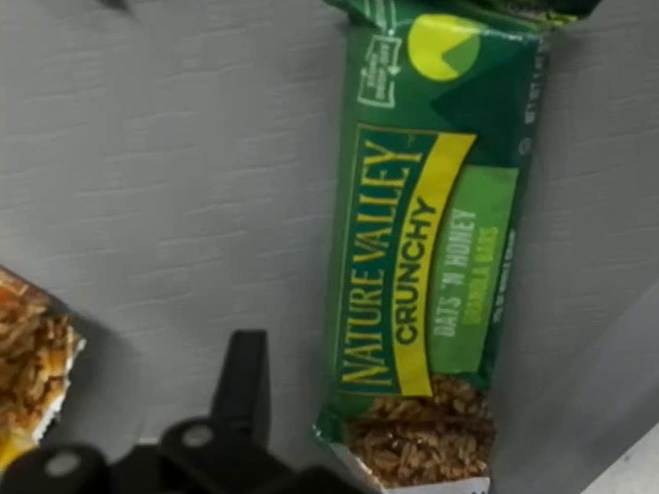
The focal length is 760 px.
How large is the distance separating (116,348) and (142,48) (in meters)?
0.081

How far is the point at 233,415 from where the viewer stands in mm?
120

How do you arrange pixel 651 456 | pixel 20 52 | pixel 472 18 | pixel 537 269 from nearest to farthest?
pixel 472 18
pixel 20 52
pixel 537 269
pixel 651 456

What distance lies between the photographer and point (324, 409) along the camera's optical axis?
0.196 meters

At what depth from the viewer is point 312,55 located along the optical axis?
0.175 m

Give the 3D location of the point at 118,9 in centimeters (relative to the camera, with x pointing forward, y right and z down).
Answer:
(17.1, -4.7, -5.3)

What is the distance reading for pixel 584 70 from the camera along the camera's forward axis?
17.6 centimetres

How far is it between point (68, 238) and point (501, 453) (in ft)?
0.437

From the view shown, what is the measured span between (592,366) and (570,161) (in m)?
0.059

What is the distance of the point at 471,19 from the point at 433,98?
0.017 metres

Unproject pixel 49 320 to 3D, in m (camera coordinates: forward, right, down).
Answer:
(0.188, -0.069, 0.018)

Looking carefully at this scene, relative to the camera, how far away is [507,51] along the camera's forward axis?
0.506 ft

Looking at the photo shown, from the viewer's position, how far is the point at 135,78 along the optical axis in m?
0.177

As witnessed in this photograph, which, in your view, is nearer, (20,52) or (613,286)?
(20,52)

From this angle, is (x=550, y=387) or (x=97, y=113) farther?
(x=550, y=387)

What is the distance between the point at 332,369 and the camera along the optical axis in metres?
0.186

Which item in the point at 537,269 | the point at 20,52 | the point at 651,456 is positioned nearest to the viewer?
the point at 20,52

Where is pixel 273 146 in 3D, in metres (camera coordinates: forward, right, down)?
(0.184, -0.014, -0.024)

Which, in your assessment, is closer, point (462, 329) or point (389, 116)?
point (389, 116)

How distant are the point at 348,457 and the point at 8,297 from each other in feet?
0.311

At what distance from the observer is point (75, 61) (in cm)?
17.6

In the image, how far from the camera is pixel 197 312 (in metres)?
0.202

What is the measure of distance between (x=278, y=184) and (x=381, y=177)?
1.35 inches
